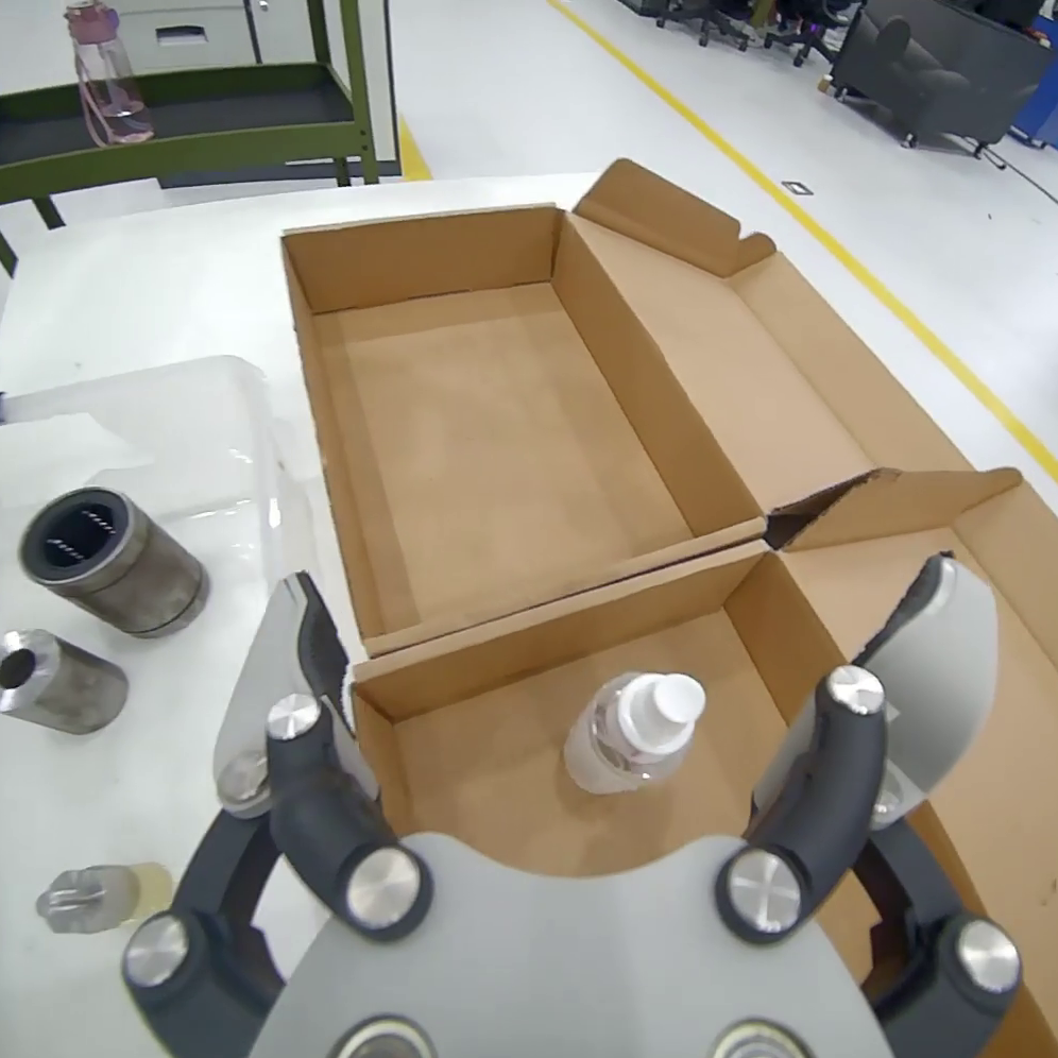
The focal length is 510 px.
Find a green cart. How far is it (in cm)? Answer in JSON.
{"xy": [158, 106], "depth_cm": 87.1}
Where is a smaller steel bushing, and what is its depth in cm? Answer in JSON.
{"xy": [49, 680], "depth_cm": 20.3}
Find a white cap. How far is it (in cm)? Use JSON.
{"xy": [635, 734], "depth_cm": 16.1}
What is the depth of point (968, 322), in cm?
162.4
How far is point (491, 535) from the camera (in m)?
0.317
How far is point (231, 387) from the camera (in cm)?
24.6
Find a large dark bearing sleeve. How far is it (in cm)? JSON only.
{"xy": [116, 564], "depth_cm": 21.4}
